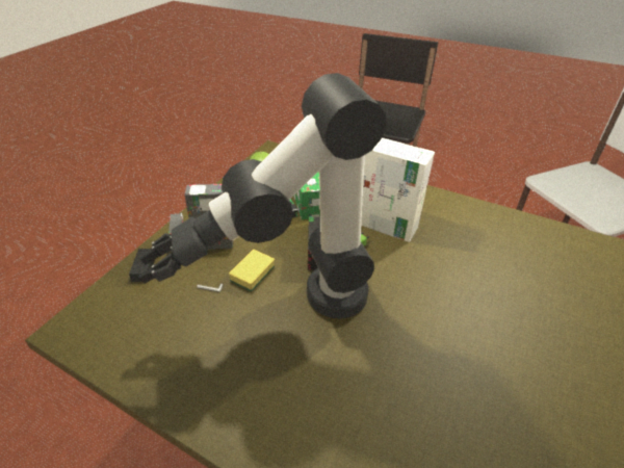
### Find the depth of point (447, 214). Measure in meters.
1.227 metres

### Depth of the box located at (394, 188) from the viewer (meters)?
1.066 metres

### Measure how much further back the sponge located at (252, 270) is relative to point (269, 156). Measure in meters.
0.281 metres

